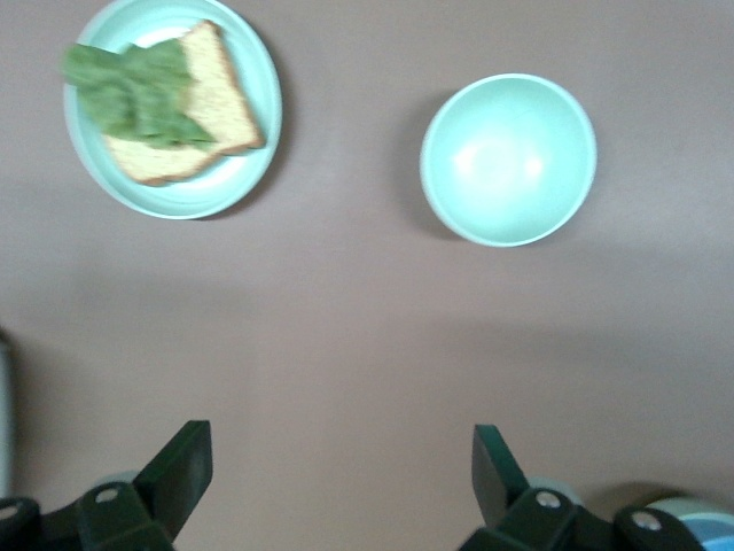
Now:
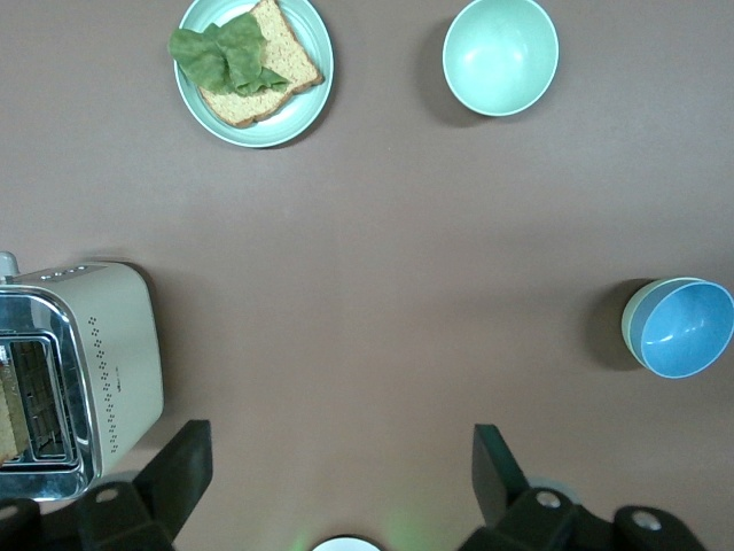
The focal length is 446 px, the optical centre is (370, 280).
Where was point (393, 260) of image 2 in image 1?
[323, 391]
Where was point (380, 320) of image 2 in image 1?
[293, 462]
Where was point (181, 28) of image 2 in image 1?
[82, 43]
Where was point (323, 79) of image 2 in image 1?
[266, 143]
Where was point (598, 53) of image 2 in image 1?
[651, 176]
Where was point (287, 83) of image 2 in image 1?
[211, 141]
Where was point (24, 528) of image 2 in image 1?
on the gripper
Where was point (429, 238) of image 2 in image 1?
[374, 374]
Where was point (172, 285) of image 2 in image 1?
[40, 361]
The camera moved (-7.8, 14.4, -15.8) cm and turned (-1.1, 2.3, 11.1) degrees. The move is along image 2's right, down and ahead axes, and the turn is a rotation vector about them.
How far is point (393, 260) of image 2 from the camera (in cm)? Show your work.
In image 1: (323, 391)
Lens distortion: small
With the camera's turn undone = (323, 391) rotated by (1.1, -2.3, -11.1) degrees = (327, 391)
Parallax in y = 391 - 260 = 131 px
Pixels from centre = 391 - 280 = 111 px
Depth = (focal length · move down - pixels from centre · move ahead) / parallax = (446 · 14.4 - 111 · (-15.8)) / 131 = (6422.4 - (-1753.8)) / 131 = 8176.2 / 131 = 62.4 cm
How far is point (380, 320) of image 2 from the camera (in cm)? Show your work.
In image 1: (293, 462)
Lens distortion: small
With the camera's turn undone = (293, 462) rotated by (1.1, -2.3, -11.1) degrees = (311, 466)
Parallax in y = 466 - 320 = 146 px
Pixels from centre = 466 - 280 = 186 px
Depth = (focal length · move down - pixels from centre · move ahead) / parallax = (446 · 14.4 - 186 · (-15.8)) / 146 = (6422.4 - (-2938.8)) / 146 = 9361.2 / 146 = 64.1 cm
